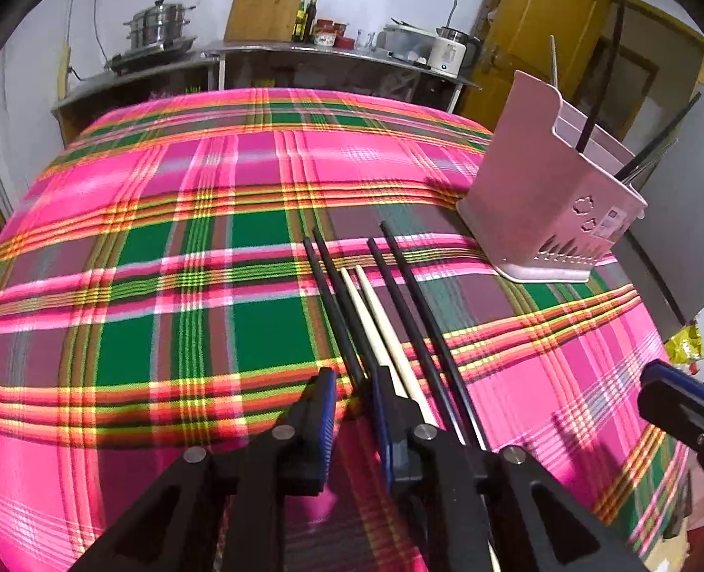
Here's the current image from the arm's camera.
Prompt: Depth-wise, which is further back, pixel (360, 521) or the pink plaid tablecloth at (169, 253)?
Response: My answer is the pink plaid tablecloth at (169, 253).

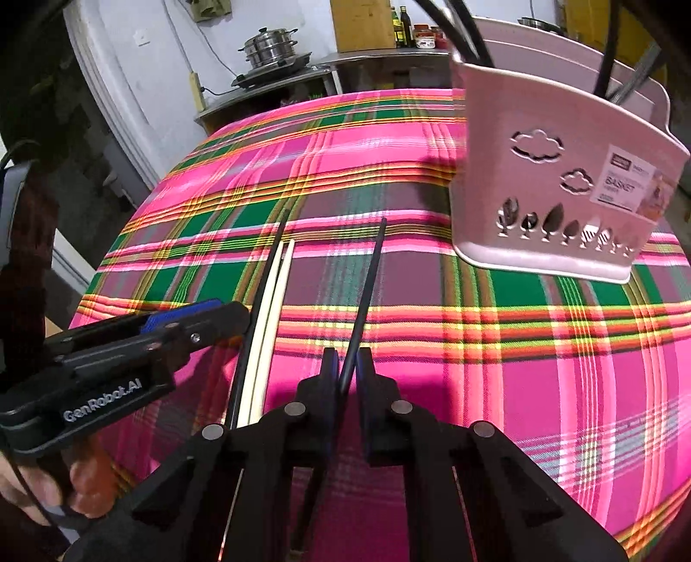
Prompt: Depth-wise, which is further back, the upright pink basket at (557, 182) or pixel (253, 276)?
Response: My answer is pixel (253, 276).

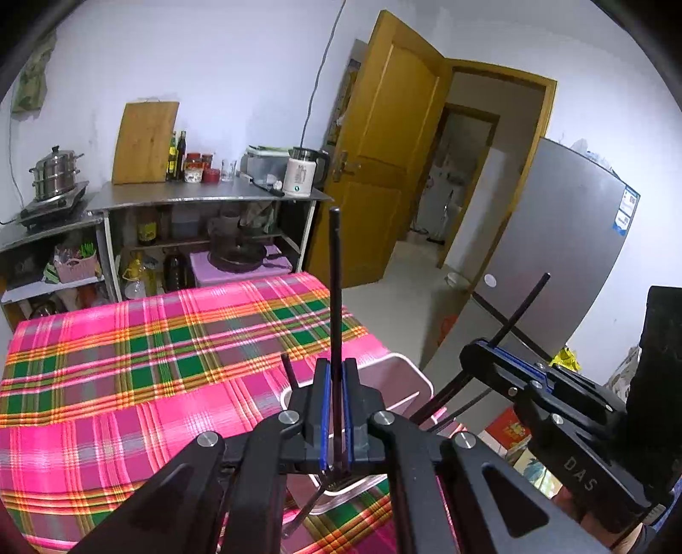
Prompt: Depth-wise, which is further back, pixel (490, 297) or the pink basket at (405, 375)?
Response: My answer is pixel (490, 297).

